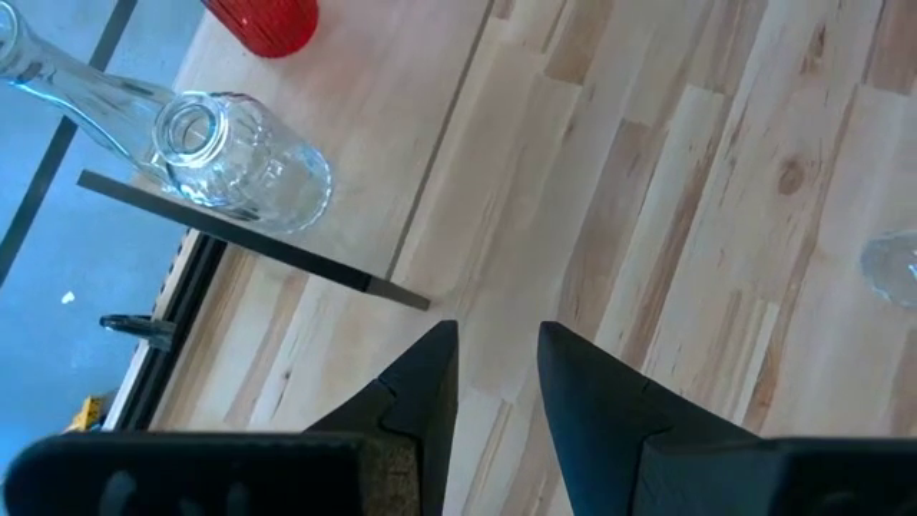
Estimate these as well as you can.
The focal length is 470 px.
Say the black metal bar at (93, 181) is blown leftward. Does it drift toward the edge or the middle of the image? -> the edge
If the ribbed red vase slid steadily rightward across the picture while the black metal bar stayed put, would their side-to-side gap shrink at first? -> no
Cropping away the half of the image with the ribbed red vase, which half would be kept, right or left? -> right
